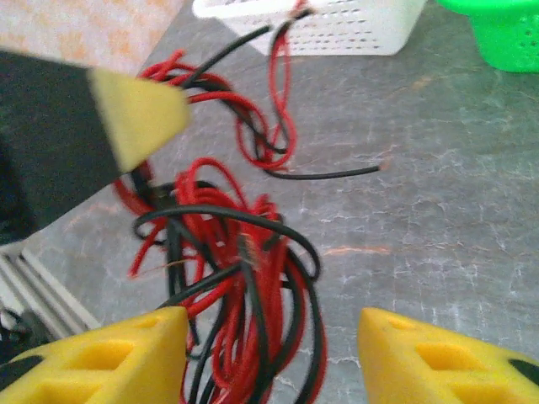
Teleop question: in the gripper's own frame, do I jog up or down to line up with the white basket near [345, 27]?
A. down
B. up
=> B
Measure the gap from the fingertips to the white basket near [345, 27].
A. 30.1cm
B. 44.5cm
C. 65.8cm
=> A
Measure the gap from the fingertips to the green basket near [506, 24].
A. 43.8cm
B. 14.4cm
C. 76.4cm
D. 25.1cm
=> D
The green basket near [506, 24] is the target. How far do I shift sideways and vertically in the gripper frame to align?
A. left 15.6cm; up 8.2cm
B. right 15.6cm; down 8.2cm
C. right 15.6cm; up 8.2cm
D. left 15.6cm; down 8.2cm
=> C
